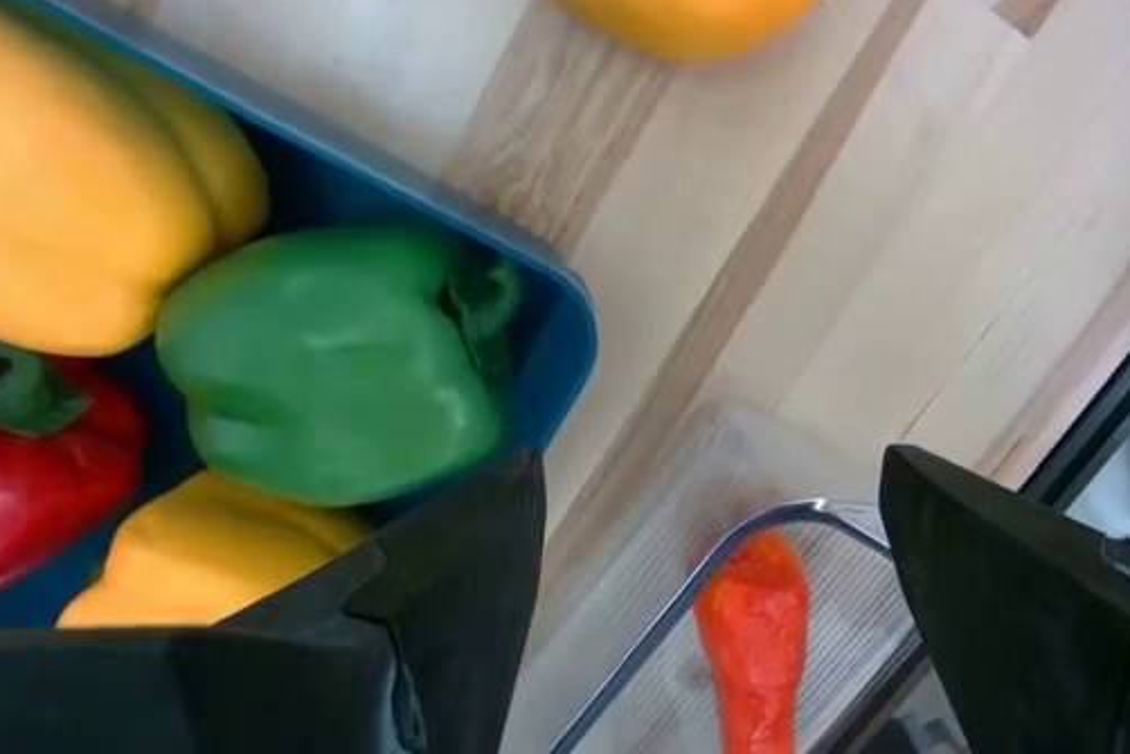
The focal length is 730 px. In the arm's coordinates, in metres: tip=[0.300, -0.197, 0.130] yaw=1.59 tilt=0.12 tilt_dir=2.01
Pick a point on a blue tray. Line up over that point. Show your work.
Blue tray: at (561, 361)
Going straight down, the gripper lands at: (634, 292)
Offset right in the picture ≈ -0.023 m
Offset up in the picture ≈ -0.007 m
Picture right, in the arm's axes = (cos(yaw), sin(yaw)) = (cos(1.59), sin(1.59)) = (-0.019, 1.000)
Picture up, in the arm's axes = (-sin(yaw), cos(yaw)) = (-1.000, -0.019)
Move = offset right × picture right + offset up × picture up = -0.023 × (-0.019, 1.000) + (-0.007) × (-1.000, -0.019) = (0.007, -0.023) m
Target = tip + move = (0.300, -0.197) + (0.007, -0.023) = (0.307, -0.220) m
Length of the move = √(0.007² + (-0.023)²) = 0.024 m
Lined up to begin with (within 0.02 m)? 0.024 ≥ 0.02, so no
